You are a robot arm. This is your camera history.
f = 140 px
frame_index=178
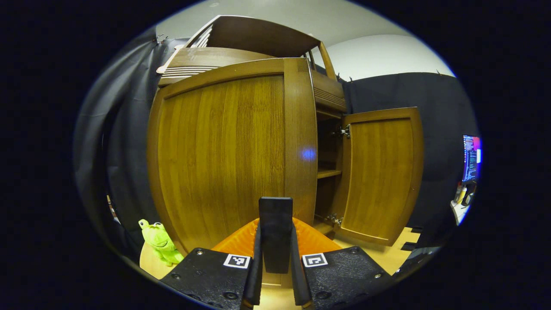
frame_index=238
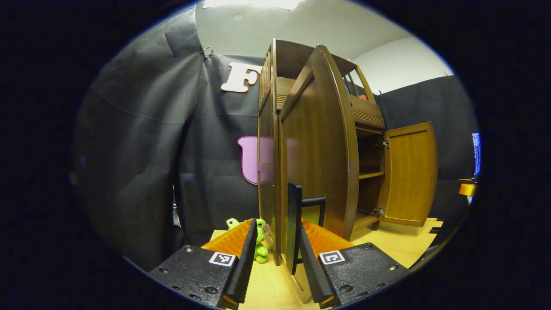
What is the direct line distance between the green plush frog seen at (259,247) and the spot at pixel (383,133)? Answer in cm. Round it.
About 66 cm
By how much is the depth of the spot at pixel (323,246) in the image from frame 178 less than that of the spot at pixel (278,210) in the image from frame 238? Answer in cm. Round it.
22 cm
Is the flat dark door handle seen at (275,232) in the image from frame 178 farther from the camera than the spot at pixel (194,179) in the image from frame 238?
No
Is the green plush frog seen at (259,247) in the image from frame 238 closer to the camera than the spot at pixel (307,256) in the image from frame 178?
No
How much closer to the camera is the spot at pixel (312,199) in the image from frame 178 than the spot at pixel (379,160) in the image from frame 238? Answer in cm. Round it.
33 cm
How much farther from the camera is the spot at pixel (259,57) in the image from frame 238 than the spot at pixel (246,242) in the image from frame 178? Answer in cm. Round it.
59 cm
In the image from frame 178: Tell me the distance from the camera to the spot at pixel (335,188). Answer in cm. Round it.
About 47 cm
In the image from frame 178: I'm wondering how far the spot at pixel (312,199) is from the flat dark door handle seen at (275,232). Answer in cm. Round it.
About 6 cm
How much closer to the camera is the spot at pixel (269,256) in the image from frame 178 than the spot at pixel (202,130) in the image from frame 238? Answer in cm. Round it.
46 cm
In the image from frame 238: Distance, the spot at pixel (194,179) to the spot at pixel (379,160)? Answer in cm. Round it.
About 79 cm
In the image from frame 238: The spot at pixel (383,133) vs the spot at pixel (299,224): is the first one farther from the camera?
Yes
